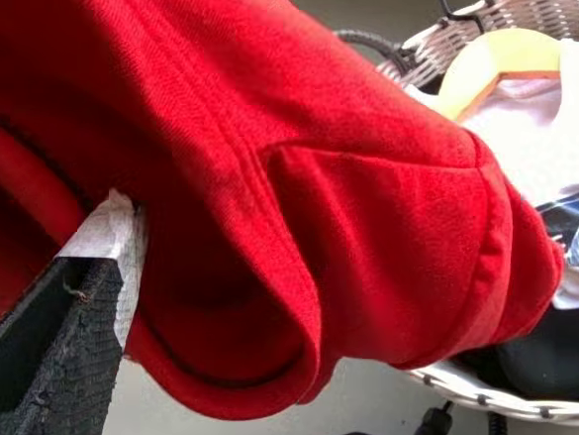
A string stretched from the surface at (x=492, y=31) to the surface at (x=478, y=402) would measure 0.323 metres.
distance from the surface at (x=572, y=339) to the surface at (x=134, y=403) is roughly 0.726 metres
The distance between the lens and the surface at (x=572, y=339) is 0.453 metres.
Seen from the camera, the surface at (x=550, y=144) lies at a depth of 0.501 metres.
